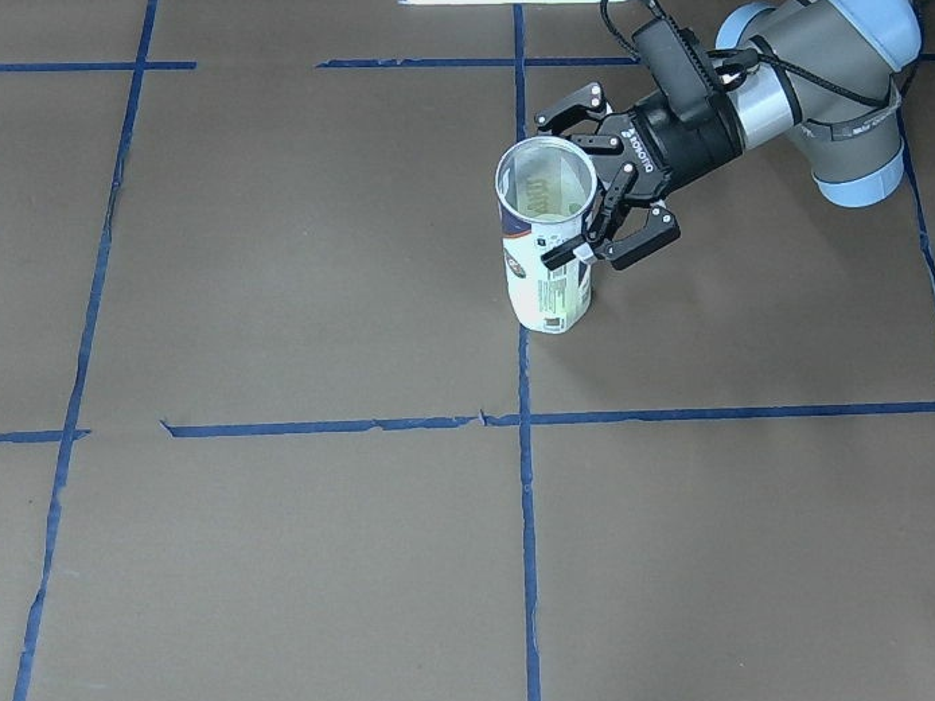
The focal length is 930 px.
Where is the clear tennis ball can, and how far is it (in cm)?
(546, 186), 76.2 cm
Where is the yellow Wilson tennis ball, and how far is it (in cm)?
(540, 193), 76.5 cm
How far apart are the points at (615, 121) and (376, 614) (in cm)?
44.3
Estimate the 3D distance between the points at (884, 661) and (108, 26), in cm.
98.6
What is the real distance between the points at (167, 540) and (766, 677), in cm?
50.9
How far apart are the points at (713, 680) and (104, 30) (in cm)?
88.8
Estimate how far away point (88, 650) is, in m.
0.74
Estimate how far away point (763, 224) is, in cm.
92.7
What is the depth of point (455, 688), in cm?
74.4
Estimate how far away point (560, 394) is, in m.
0.84
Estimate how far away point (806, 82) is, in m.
0.68
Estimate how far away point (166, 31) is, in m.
0.99
